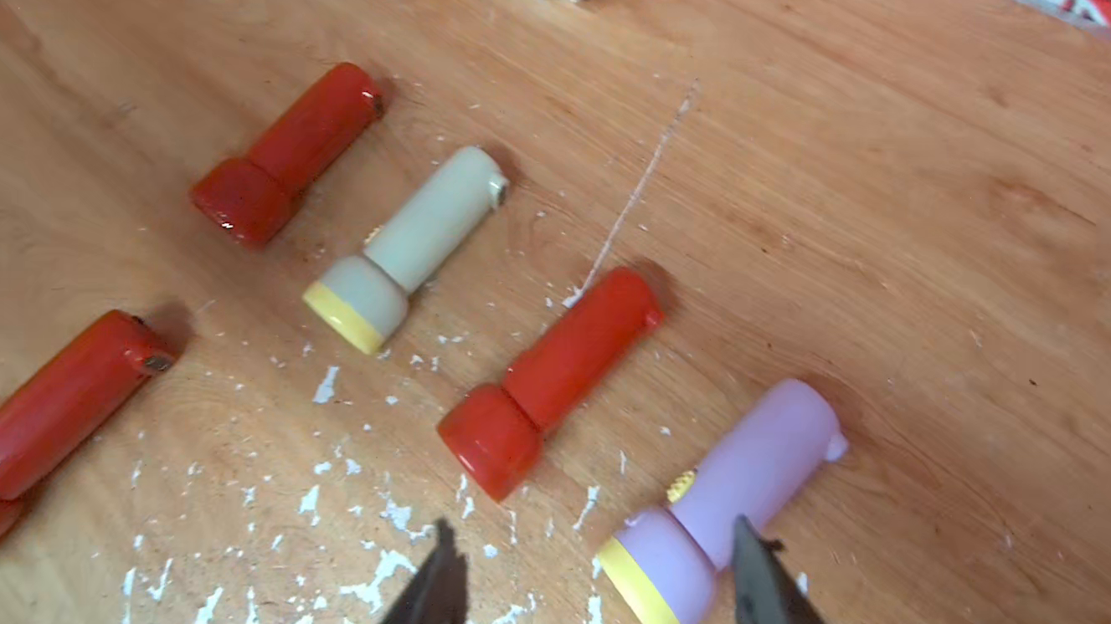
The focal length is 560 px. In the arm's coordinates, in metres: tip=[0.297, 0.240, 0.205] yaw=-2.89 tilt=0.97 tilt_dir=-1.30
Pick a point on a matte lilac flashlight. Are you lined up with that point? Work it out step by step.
Matte lilac flashlight: at (666, 554)
Spot straight below the gripper: (609, 582)
Gap right in the picture ≈ 0.024 m
Gap up in the picture ≈ 0.008 m
Picture right, in the arm's axes = (cos(yaw), sin(yaw)) = (cos(-2.89), sin(-2.89)) = (-0.969, -0.249)
Picture up, in the arm's axes = (-sin(yaw), cos(yaw)) = (0.249, -0.969)
Move = gap right × picture right + gap up × picture up = 0.024 × (-0.969, -0.249) + 0.008 × (0.249, -0.969) = (-0.021, -0.014) m
New position = tip + move = (0.297, 0.240) + (-0.021, -0.014) = (0.276, 0.226) m
Length of the move = √((-0.021)² + (-0.014)²) = 0.025 m
Lined up (within 0.02 m)? 0.025 ≥ 0.02, so no
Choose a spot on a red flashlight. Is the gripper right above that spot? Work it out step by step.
Red flashlight: at (505, 419)
Spot straight below the gripper: (609, 582)
Gap right in the picture ≈ -0.047 m
Gap up in the picture ≈ 0.061 m
Picture right, in the arm's axes = (cos(yaw), sin(yaw)) = (cos(-2.89), sin(-2.89)) = (-0.969, -0.249)
Picture up, in the arm's axes = (-sin(yaw), cos(yaw)) = (0.249, -0.969)
Move = gap right × picture right + gap up × picture up = -0.047 × (-0.969, -0.249) + 0.061 × (0.249, -0.969) = (0.061, -0.047) m
New position = tip + move = (0.297, 0.240) + (0.061, -0.047) = (0.358, 0.193) m
Length of the move = √(0.061² + (-0.047)²) = 0.077 m
Lined up (within 0.02 m)? 0.077 ≥ 0.02, so no
